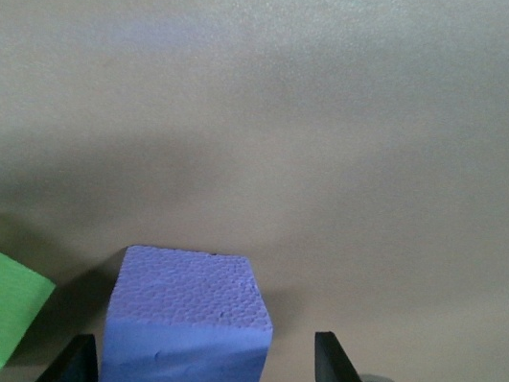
<question>Could you estimate how far the purple block located at (187, 339) is from the fingertips of the gripper?</question>
<answer>roughly 3.9 centimeters</answer>
